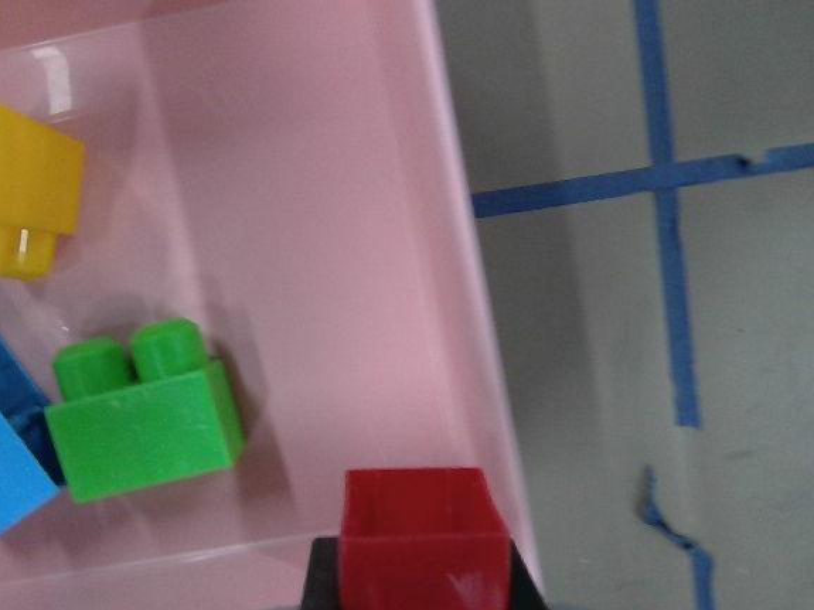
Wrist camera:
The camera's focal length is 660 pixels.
Q1. The red block at (x=425, y=558) is not as close as the green block at (x=149, y=421) to which side edge of the photo, left or right?
A1. Left

Q2. To make the green block at (x=149, y=421) as far from the camera as the red block at (x=425, y=558), which way would the green block at (x=149, y=421) need to move, away from the camera or toward the camera?
A2. Toward the camera

Q3. Suppose the image is rotated so its right edge becomes the top edge. Would the green block at (x=149, y=421) be below or above the red block at (x=425, y=558)?
A3. Below

Q4. Would the red block at (x=425, y=558) need a longer hook than the green block at (x=149, y=421) to pull it in to the camera?
A4. No

